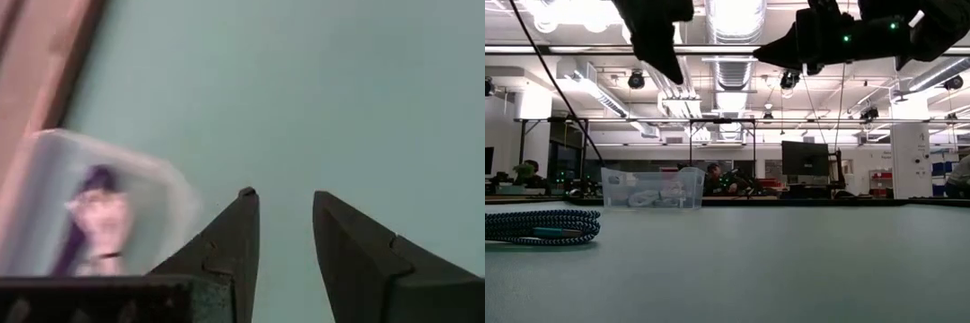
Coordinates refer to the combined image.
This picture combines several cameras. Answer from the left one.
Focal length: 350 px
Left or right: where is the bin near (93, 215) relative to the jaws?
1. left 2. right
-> 1
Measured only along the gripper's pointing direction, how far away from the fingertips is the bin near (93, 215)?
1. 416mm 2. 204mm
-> 2
